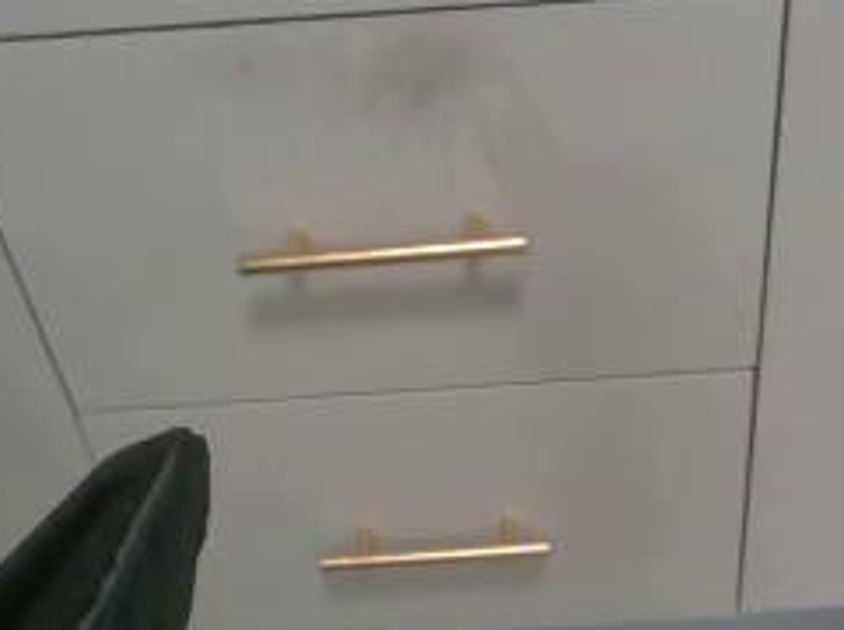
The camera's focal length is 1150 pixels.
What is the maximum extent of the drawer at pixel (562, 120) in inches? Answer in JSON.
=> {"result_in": 15}
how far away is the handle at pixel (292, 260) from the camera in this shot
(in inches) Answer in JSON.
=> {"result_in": 24}
